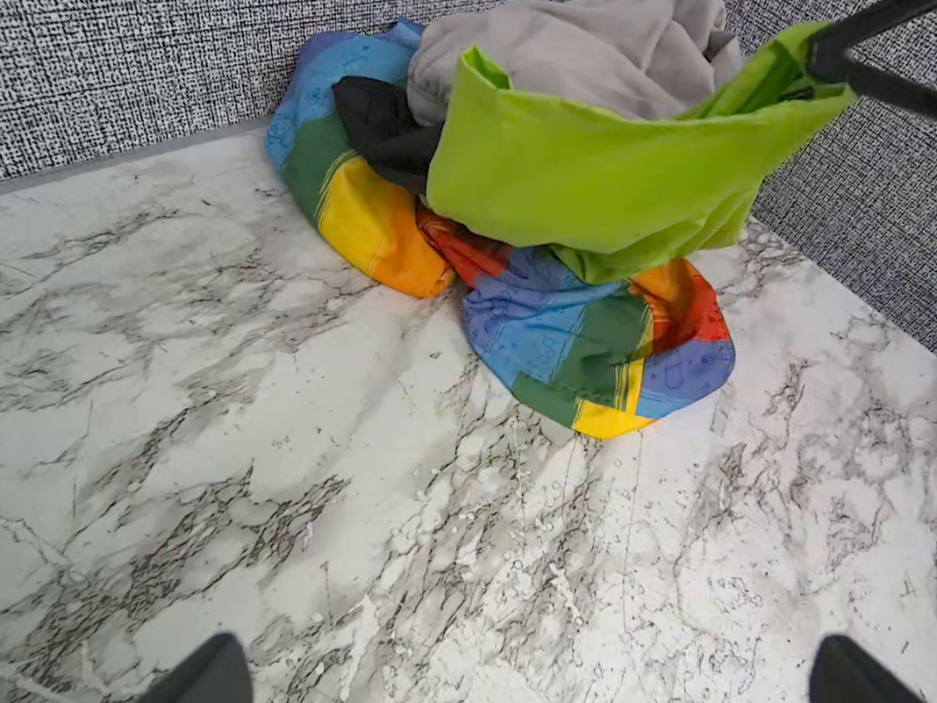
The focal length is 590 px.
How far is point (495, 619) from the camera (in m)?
0.340
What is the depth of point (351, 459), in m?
0.373
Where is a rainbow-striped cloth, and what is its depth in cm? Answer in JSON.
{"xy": [606, 355], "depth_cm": 44.2}
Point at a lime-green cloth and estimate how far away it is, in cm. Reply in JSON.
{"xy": [583, 179], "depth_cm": 29.9}
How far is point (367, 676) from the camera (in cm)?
30.5
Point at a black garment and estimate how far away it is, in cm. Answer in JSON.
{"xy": [390, 139], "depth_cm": 47.0}
